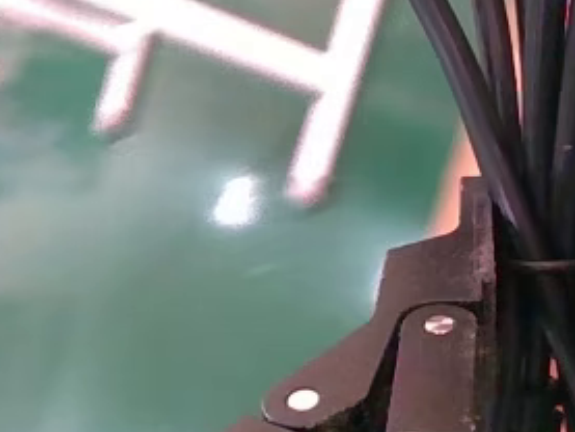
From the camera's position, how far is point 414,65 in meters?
0.439

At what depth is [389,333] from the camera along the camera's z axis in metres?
0.120

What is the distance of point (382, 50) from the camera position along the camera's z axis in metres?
0.458

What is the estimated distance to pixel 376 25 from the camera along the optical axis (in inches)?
18.28

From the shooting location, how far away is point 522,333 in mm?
148
